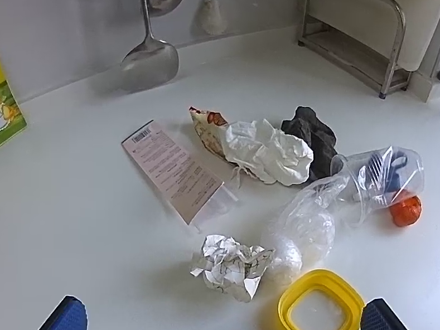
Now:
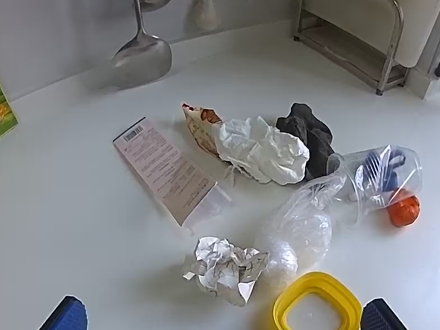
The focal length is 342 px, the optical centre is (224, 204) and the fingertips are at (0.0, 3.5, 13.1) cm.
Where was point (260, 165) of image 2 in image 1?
[265, 166]
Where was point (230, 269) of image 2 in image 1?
[236, 266]
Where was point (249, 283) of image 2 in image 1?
[255, 279]
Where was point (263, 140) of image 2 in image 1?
[268, 141]
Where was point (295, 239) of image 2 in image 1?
[299, 237]
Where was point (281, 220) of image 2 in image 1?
[286, 218]
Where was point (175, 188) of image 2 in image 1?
[183, 188]
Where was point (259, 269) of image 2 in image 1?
[264, 266]
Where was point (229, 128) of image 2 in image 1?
[235, 130]
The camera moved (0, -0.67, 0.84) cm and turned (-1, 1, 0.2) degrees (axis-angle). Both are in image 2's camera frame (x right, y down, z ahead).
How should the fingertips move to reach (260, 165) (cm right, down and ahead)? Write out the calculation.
In image 1: (265, 166)
Lens distortion: small
Without the rotation = (265, 166) rotated by (1, -1, -0.2) degrees = (259, 160)
Disparity in y = 160 - 165 = -5 px, too small to triangulate
Depth ≈ 35.6 cm
Right of the camera = (x - centre x) × depth / focal length = (260 - 224) × 35.6 / 342 = 3.7 cm
Down from the camera = (y - centre y) × depth / focal length = (165 - 204) × 35.6 / 342 = -4.1 cm
From the fingertips = (right, down, depth) - fingertips = (3.7, -4.1, 35.6) - (0.0, 3.5, 13.1) = (3.7, -7.6, 22.5) cm
Between the fingers? no
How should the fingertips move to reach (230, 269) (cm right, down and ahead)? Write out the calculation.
In image 1: (236, 266)
Lens distortion: small
Without the rotation = (236, 266) rotated by (1, -1, -0.2) degrees = (230, 260)
Disparity in y = 260 - 269 = -9 px, too small to triangulate
Depth ≈ 27.4 cm
Right of the camera = (x - centre x) × depth / focal length = (230 - 224) × 27.4 / 342 = 0.5 cm
Down from the camera = (y - centre y) × depth / focal length = (269 - 204) × 27.4 / 342 = 5.2 cm
From the fingertips = (right, down, depth) - fingertips = (0.5, 5.2, 27.4) - (0.0, 3.5, 13.1) = (0.5, 1.7, 14.3) cm
Between the fingers? no
